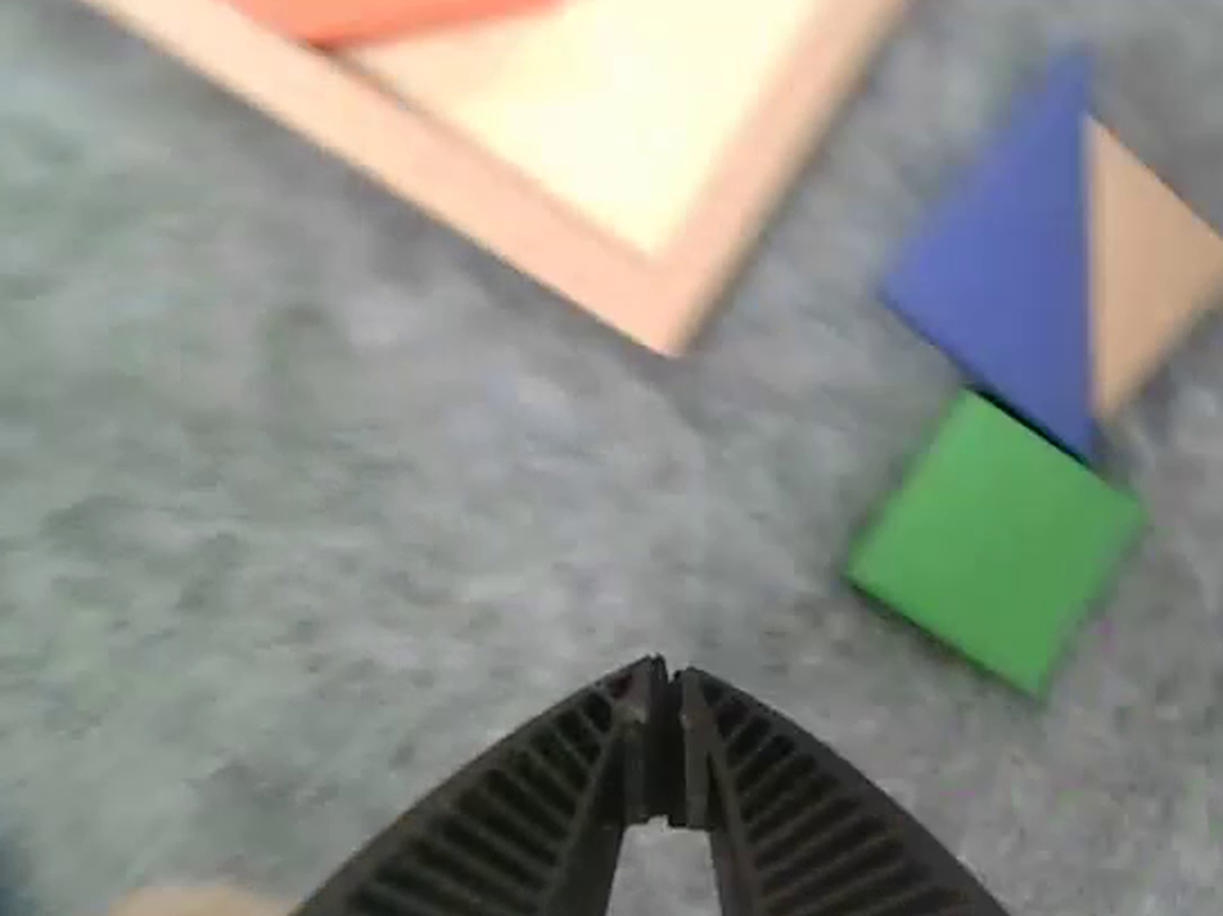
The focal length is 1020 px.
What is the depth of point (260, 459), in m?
0.15
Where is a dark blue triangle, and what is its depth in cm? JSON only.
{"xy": [1016, 260], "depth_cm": 15.8}
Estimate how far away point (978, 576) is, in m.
0.16
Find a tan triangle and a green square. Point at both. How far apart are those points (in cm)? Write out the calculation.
Tan triangle: at (1156, 265), depth ≈ 16.1 cm
Green square: at (998, 542), depth ≈ 16.4 cm
Difference in the image plane ≈ 5.0 cm
Depth difference = 16.4 − 16.1 = 0.3 cm
Distance = √(difference in the image plane² + depth difference²) = √(5.0² + 0.3²) = 5.0 cm
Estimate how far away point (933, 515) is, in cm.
16.2
